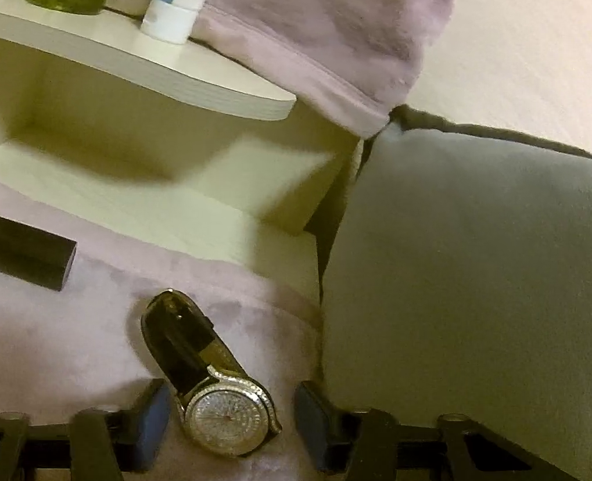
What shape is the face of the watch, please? Round
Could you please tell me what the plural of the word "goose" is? The plural of "goose" is "geese".
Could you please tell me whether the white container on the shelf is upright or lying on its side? Standing upright
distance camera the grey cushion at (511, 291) 0.133 metres
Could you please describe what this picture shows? A wristwatch with a dark strap lies on soft pinkish fabric between the gripper's fingers, next to a grey cushion and a cream shelf unit.
